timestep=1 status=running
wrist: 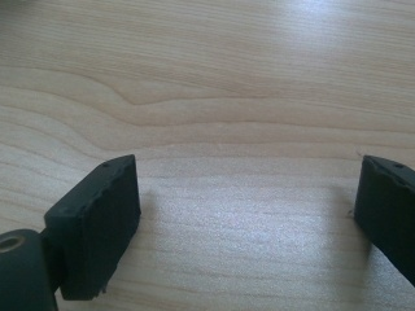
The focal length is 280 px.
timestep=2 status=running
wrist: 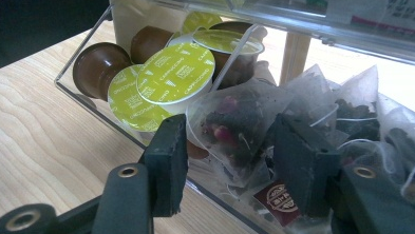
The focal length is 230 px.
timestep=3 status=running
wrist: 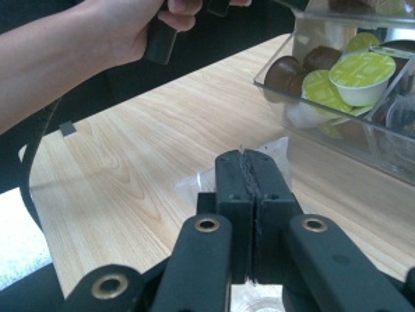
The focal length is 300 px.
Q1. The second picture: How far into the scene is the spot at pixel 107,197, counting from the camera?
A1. Measured from the camera, the spot at pixel 107,197 is 6 cm away.

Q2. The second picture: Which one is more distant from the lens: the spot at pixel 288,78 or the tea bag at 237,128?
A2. As for the spot at pixel 288,78 and the tea bag at 237,128, the farther away is the spot at pixel 288,78.

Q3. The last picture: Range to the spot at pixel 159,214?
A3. From the lens, the spot at pixel 159,214 is about 30 cm away.

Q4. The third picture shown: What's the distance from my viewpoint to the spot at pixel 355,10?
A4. Measured from the camera, the spot at pixel 355,10 is 27 cm away.

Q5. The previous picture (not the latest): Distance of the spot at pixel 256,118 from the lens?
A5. The image puts the spot at pixel 256,118 at a depth of 12 cm.

